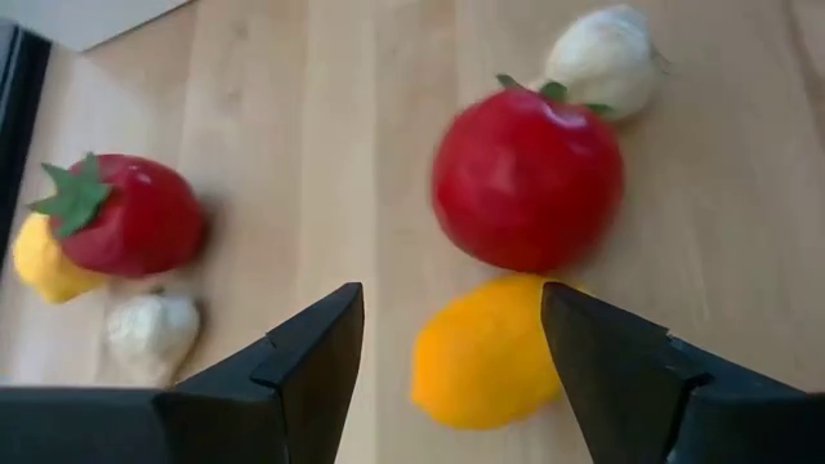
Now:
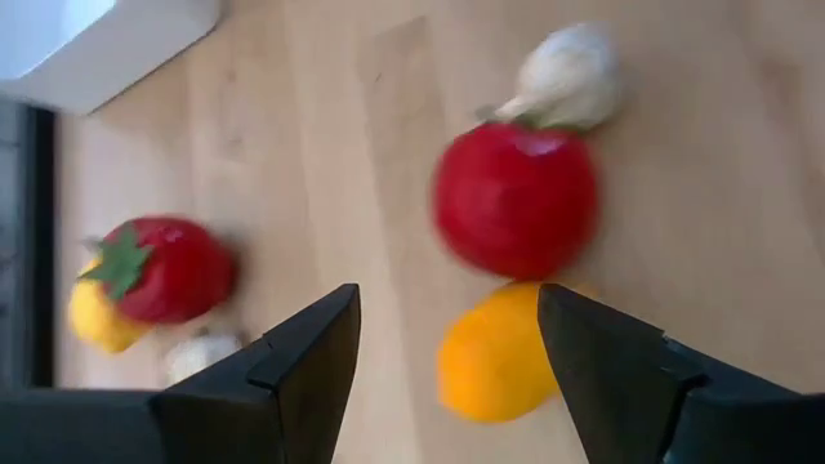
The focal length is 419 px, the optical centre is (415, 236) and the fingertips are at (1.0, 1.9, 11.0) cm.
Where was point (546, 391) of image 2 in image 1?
[533, 397]
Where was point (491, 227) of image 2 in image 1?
[499, 204]
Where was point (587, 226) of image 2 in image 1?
[602, 216]
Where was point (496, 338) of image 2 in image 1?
[486, 331]
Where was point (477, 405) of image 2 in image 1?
[455, 406]
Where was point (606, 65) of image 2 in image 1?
[644, 48]
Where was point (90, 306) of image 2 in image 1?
[37, 244]
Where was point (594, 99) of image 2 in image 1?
[628, 84]
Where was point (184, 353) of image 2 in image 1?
[134, 310]
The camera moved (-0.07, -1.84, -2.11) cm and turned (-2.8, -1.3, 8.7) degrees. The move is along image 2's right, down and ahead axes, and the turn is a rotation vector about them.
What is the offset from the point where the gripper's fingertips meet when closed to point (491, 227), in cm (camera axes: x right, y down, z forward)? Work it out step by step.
In image 1: (499, 204)
Lens distortion: small
With the camera's turn undone = (499, 204) rotated by (2.8, 1.3, -8.7) degrees = (502, 170)
Shift in y = 170 - 227 = -57 px
Pixels from centre = 170 - 236 = -66 px
Depth = (focal length × move down - pixels from centre × move ahead) / shift = (419 × (-1.84) - (-66) × (-2.11)) / (-57) = (-770.96 - 139.26) / (-57) = -910.22 / (-57) = 16.0 cm
Right of the camera = (x - centre x) × depth / focal length = (491 - 415) × 16.0 / 419 = 2.9 cm
Down from the camera = (y - centre y) × depth / focal length = (227 - 236) × 16.0 / 419 = -0.3 cm
Offset = (right, down, depth) - fingertips = (2.9, -0.3, 16.0) - (1.0, 1.9, 11.0) = (1.9, -2.2, 5.0) cm
Between the fingers? no
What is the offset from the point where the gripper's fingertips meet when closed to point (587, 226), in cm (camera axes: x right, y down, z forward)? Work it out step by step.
In image 1: (602, 216)
Lens distortion: small
With the camera's turn undone = (602, 216) rotated by (2.8, 1.3, -8.7) degrees = (608, 166)
Shift in y = 166 - 226 = -60 px
Pixels from centre = 166 - 236 = -70 px
Depth = (focal length × move down - pixels from centre × move ahead) / shift = (419 × (-1.84) - (-70) × (-2.11)) / (-60) = (-770.96 - 147.7) / (-60) = -918.66 / (-60) = 15.3 cm
Right of the camera = (x - centre x) × depth / focal length = (587 - 415) × 15.3 / 419 = 6.3 cm
Down from the camera = (y - centre y) × depth / focal length = (226 - 236) × 15.3 / 419 = -0.4 cm
Offset = (right, down, depth) - fingertips = (6.3, -0.4, 15.3) - (1.0, 1.9, 11.0) = (5.3, -2.3, 4.3) cm
Between the fingers? no
